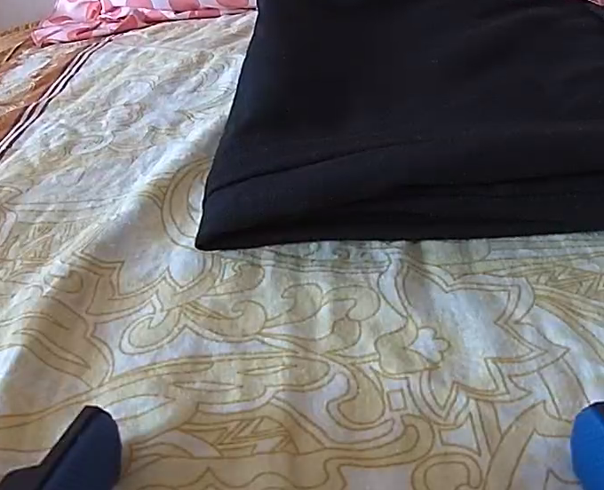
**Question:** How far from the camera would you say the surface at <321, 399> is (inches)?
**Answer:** 4.8 in.

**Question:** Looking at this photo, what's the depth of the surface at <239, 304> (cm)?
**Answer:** 14.8 cm.

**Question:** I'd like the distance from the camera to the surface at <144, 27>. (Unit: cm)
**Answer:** 43.1 cm.

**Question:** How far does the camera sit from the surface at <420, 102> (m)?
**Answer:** 0.202 m.

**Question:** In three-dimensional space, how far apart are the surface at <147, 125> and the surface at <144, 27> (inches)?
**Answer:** 9.2 in.

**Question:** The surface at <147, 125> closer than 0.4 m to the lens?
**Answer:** Yes.

